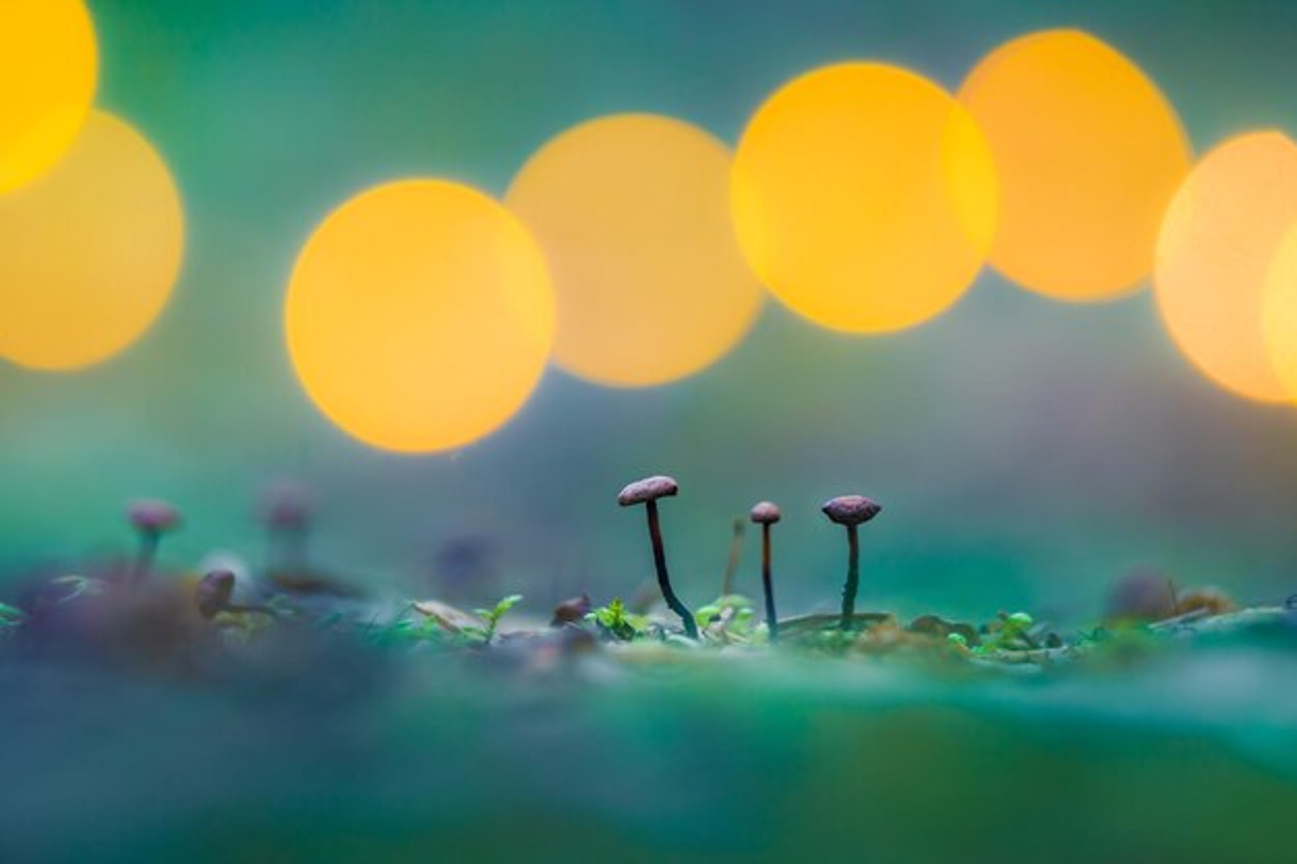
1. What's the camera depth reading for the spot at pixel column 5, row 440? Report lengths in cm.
Roughly 27.7 centimetres from the viewpoint.
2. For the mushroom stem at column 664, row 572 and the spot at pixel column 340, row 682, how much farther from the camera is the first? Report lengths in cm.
Roughly 7.0 centimetres farther from the camera.
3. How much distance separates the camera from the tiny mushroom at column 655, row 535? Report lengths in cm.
The depth is 21.7 centimetres.
